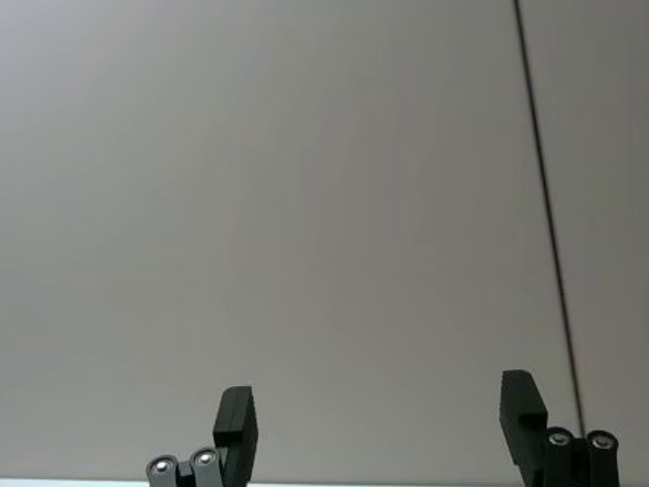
Which lies at the greater depth: point 393,6 or point 100,167?
A. point 100,167
B. point 393,6
A.

Estimate the true distance between point 448,475 and point 107,301.
A. 0.197 m
B. 0.397 m
C. 0.097 m
B.

i need the depth for point 107,301
A. 0.414 m
B. 0.666 m
B.

quick q: point 84,171 farther from cam than point 390,266?
A. No
B. Yes
B.

Looking at this photo, what's the depth of point 203,287?
A. 0.325 m
B. 0.617 m
B.

